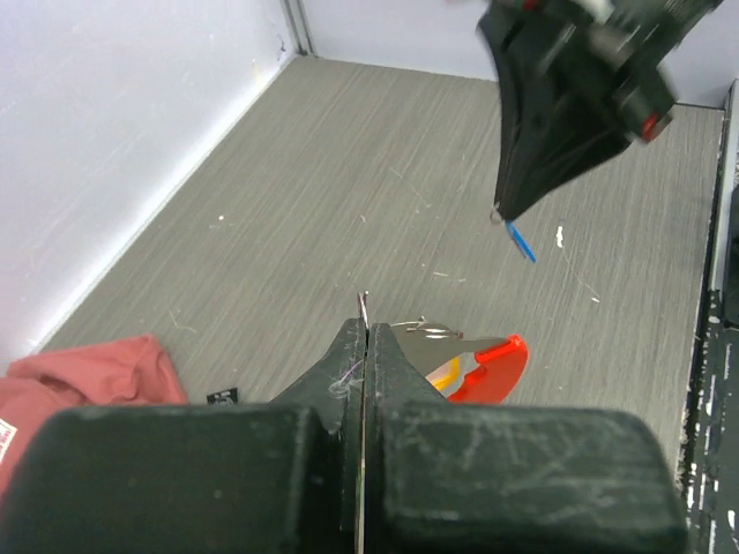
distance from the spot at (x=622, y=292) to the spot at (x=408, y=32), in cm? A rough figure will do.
The vector from the spot at (x=622, y=292) to the spot at (x=408, y=32) has a length of 56 cm.
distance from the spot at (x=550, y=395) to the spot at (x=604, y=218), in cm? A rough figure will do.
The vector from the spot at (x=550, y=395) to the spot at (x=604, y=218) has a length of 24 cm.
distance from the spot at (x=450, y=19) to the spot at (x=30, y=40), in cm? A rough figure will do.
The vector from the spot at (x=450, y=19) to the spot at (x=30, y=40) has a length of 57 cm.
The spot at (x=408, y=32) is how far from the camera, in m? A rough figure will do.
The distance from the camera to the spot at (x=408, y=32) is 0.77 m.
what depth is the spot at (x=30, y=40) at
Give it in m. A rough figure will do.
The z-distance from the camera to the spot at (x=30, y=40) is 0.49 m.
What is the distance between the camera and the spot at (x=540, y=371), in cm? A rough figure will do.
Along the camera's viewing axis, the spot at (x=540, y=371) is 45 cm out.
